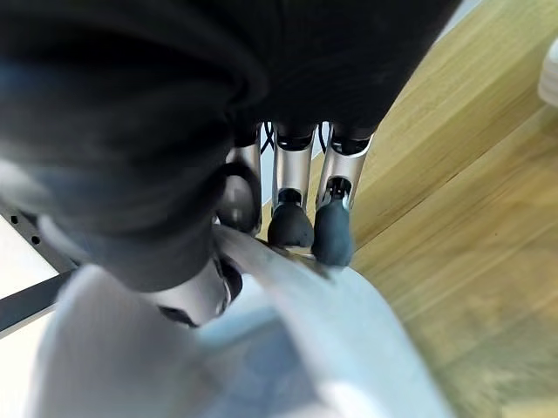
Prompt: Locate the pale slipper and estimate the distance from the camera (millimetres). Not visible? Then just say null.
Response: (x=331, y=349), 103 mm

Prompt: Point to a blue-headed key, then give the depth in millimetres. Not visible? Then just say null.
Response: null

